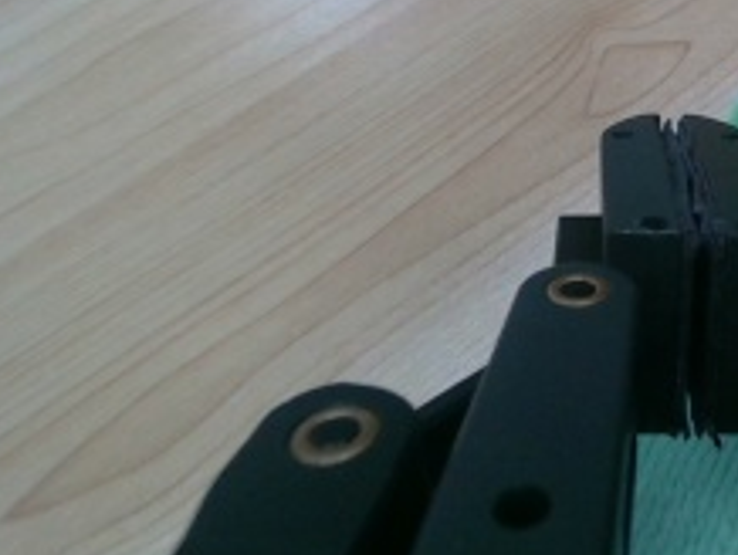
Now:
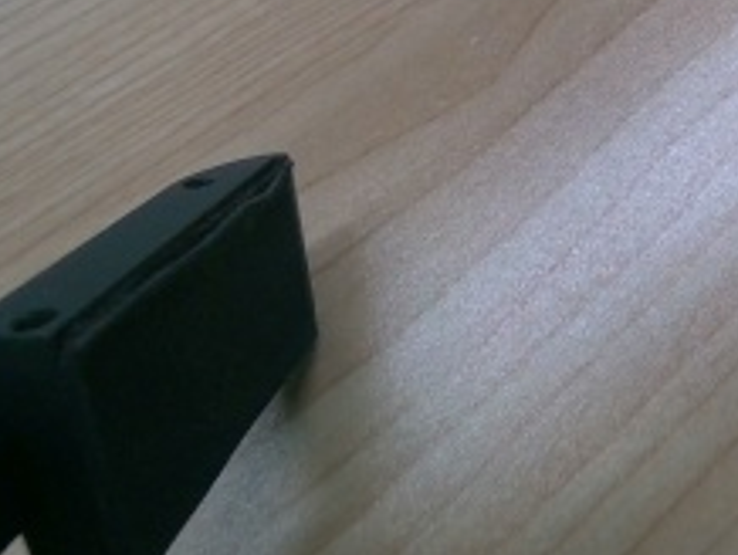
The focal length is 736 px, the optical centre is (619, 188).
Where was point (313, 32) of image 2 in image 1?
out of view
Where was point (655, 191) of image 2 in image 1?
out of view
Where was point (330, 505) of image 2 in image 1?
out of view
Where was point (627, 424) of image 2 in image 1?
out of view
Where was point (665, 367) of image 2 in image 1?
out of view
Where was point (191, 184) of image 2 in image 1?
on the gripper
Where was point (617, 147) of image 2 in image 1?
out of view
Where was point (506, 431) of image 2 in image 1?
out of view
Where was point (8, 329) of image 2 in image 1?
on the gripper
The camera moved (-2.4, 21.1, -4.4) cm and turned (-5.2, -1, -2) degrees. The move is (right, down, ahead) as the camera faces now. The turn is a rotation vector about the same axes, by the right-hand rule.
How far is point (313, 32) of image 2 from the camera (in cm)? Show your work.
Match in image 1: out of view, so can't triangulate
Depth ≈ 11.2 cm
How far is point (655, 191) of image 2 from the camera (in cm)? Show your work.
Match in image 1: out of view, so can't triangulate
Depth ≈ 10.3 cm
